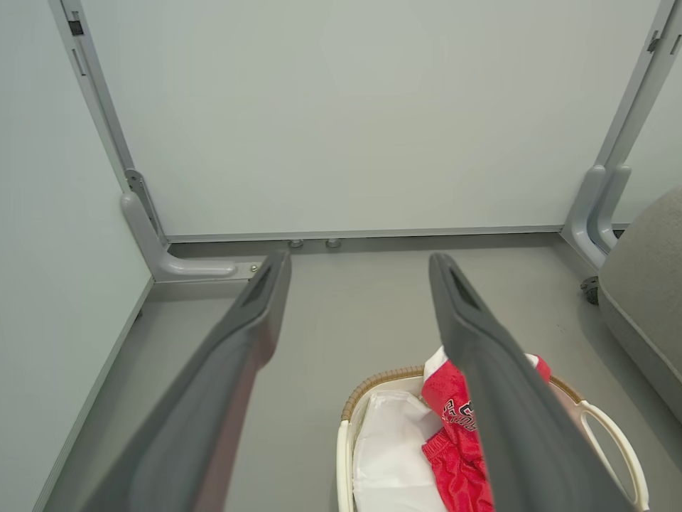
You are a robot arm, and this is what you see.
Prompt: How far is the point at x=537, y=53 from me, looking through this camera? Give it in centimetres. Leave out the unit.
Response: 62.9

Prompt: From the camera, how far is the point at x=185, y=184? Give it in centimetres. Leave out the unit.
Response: 75.6

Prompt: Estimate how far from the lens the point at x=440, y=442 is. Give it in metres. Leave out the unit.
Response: 0.449

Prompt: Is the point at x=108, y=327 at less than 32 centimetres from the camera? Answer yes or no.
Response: No

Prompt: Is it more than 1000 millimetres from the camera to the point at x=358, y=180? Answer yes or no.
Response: No

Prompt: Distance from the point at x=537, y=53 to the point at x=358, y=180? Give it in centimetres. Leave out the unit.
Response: 41.1

